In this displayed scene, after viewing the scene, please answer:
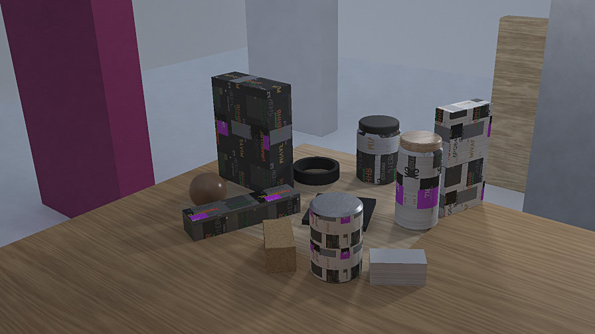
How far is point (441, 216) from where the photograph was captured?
3.269 feet

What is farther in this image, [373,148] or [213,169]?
[213,169]

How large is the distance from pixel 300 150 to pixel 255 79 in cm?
27.4

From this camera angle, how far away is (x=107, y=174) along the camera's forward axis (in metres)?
2.58

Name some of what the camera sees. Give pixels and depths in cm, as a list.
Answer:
- box (253, 130): 105.6 cm
- jar (418, 180): 91.1 cm
- can (336, 237): 78.6 cm

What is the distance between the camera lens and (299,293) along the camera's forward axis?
2.619ft

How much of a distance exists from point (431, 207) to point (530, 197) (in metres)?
1.26

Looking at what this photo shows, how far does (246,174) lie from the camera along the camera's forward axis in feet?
3.64

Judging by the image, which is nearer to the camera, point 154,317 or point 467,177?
point 154,317

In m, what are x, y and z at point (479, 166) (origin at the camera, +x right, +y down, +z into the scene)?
(0.310, -0.002, 1.000)

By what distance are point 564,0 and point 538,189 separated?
0.63 m

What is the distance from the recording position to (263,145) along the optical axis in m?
1.05

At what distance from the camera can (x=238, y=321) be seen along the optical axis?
29.34 inches

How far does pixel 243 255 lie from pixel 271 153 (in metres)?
0.22

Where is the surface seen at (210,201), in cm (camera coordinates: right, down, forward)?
(-15.0, 5.9, 100.8)

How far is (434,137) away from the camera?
0.92m

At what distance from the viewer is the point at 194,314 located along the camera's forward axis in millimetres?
761

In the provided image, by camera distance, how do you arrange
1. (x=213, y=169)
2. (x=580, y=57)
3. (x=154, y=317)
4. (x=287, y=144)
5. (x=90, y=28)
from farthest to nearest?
(x=90, y=28), (x=580, y=57), (x=213, y=169), (x=287, y=144), (x=154, y=317)
